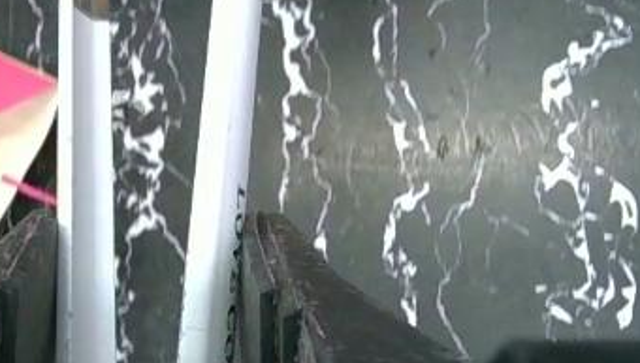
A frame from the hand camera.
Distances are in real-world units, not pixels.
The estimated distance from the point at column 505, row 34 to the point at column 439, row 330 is 176 mm.
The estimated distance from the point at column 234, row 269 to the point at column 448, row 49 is 377 mm.
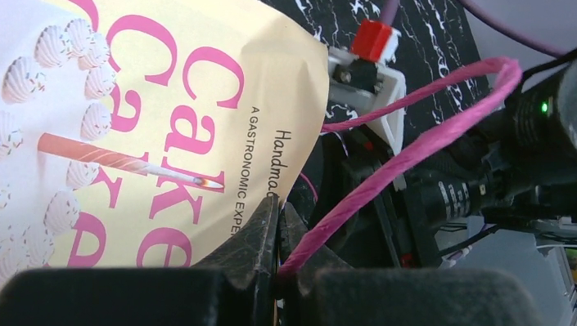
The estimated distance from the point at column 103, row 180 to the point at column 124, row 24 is 69 mm.
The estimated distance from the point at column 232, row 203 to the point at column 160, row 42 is 80 mm.
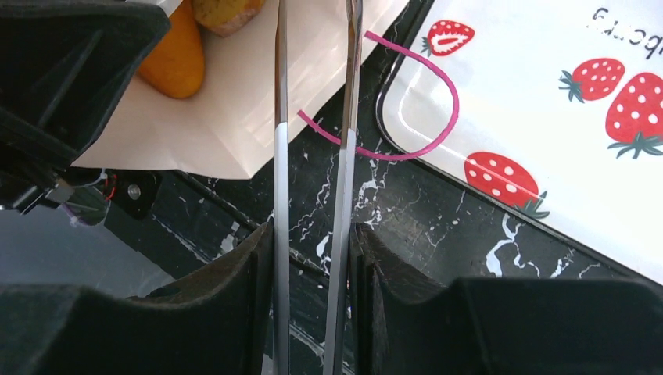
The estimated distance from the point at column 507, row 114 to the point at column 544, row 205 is 85 mm.
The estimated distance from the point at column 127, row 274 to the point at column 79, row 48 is 403 mm.
